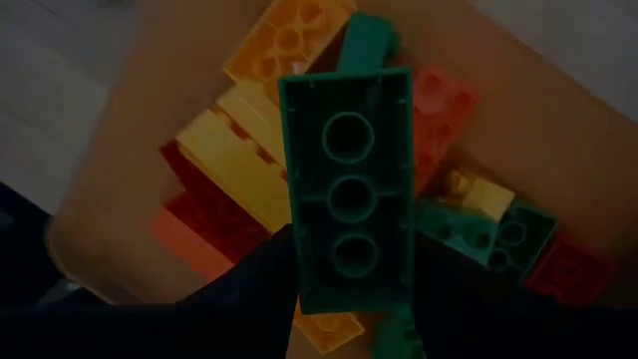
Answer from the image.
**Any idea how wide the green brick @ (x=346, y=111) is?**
1.2 in

